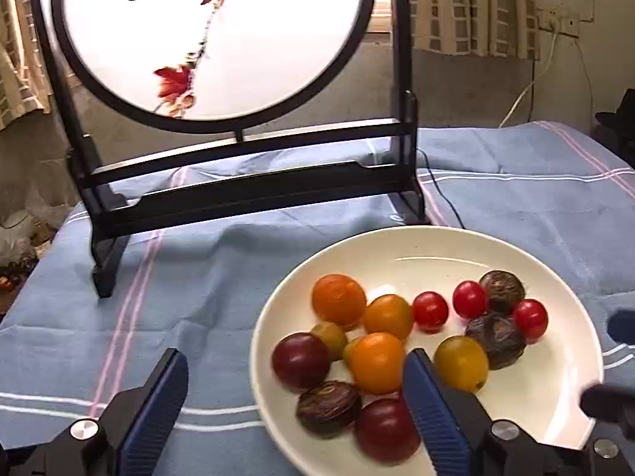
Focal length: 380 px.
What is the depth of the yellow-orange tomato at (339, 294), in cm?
29.3
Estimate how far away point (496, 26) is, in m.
0.70
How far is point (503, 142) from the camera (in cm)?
54.2
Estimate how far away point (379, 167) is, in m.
0.39
